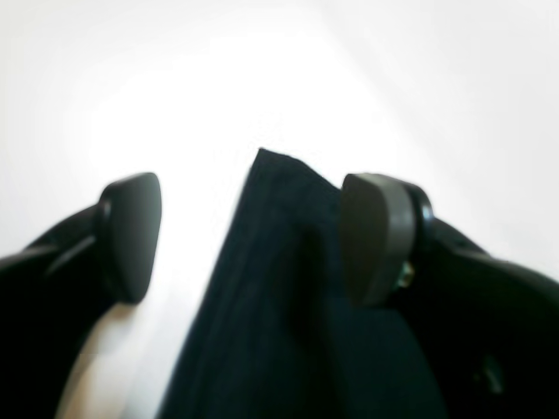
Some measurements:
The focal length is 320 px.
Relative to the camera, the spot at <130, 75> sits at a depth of 6.8 in.
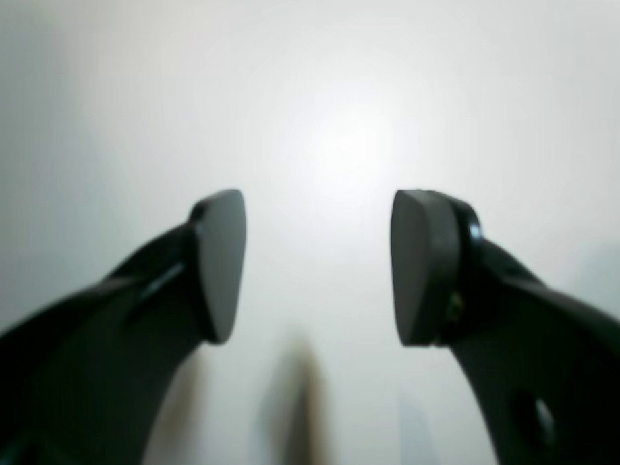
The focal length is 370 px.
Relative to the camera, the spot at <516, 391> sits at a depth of 2.8 in.
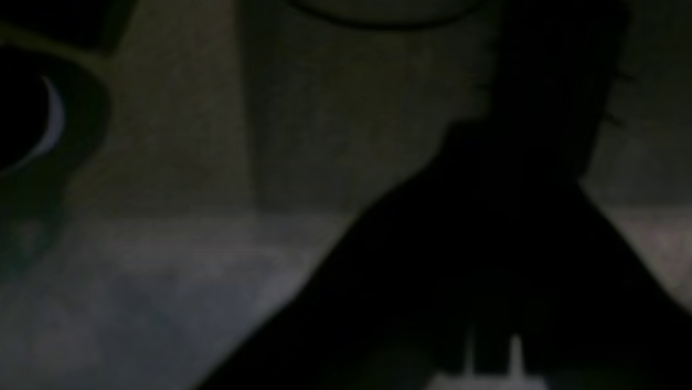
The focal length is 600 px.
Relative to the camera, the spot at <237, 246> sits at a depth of 30.6 in.
